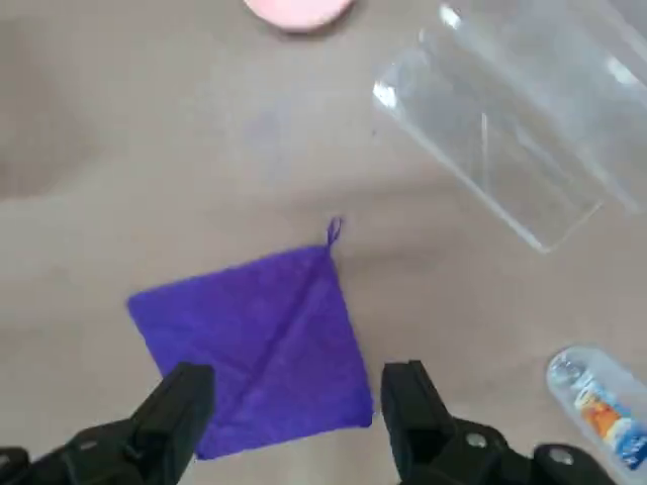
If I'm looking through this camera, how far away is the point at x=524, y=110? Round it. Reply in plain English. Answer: I'd estimate 45cm.
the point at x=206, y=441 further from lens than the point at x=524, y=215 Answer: yes
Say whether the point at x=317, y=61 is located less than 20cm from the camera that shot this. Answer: no
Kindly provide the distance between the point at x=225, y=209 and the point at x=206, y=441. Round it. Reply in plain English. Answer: Just about 36cm.
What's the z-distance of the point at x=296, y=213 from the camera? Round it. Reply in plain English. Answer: Depth: 50cm.
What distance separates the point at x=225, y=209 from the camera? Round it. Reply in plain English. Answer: That's 50cm.
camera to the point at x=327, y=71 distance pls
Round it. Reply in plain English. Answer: Roughly 45cm from the viewpoint.
